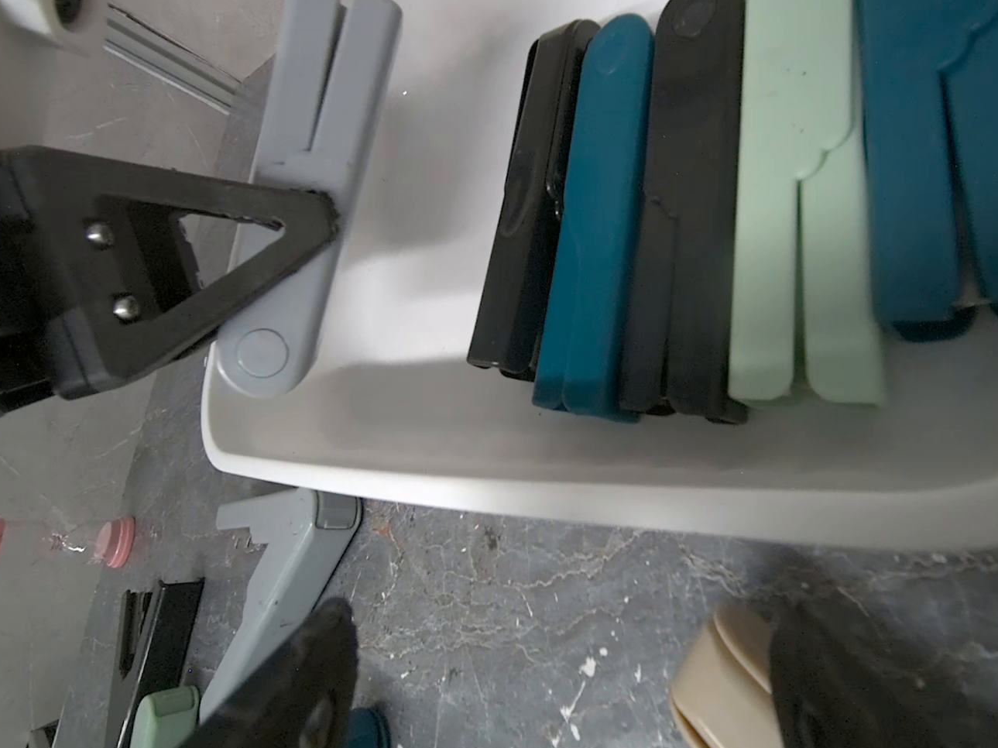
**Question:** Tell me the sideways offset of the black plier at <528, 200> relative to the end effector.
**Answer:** left: 1.7 centimetres

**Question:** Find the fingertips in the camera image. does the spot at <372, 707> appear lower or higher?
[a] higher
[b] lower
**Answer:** [b]

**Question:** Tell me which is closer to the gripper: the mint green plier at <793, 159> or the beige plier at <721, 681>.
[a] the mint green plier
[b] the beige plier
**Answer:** [b]

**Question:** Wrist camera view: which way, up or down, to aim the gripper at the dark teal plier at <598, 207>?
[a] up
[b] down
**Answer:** [a]

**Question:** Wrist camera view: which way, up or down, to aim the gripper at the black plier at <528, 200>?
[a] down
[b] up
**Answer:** [b]

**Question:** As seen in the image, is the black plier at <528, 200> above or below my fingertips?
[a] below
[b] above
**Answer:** [b]

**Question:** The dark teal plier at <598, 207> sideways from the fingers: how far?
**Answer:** right: 0.9 centimetres

